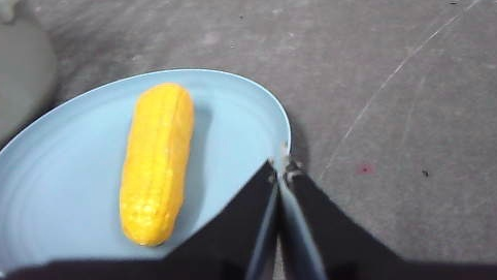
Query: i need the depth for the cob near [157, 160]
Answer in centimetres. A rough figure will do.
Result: ~27 centimetres
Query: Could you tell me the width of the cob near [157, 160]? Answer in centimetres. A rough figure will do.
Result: ~4 centimetres
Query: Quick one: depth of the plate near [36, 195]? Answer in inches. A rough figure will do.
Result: ~12 inches
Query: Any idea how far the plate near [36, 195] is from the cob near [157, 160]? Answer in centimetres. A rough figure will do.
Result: ~10 centimetres
